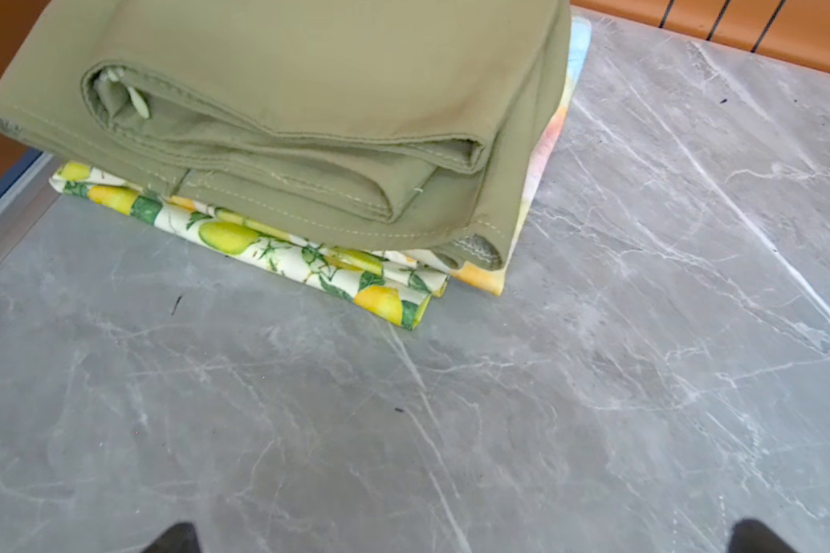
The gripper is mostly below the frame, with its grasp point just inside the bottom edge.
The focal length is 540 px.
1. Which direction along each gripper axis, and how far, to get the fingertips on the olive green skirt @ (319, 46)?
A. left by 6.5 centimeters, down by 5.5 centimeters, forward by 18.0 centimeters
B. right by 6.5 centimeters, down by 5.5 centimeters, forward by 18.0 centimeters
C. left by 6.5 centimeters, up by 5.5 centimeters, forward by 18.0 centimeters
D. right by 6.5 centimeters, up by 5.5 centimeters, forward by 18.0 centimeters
C. left by 6.5 centimeters, up by 5.5 centimeters, forward by 18.0 centimeters
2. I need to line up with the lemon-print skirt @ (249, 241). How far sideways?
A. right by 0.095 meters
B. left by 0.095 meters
B. left by 0.095 meters
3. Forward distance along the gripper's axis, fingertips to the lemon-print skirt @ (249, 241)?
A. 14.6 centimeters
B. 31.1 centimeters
A. 14.6 centimeters
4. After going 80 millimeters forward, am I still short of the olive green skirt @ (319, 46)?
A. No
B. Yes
B. Yes
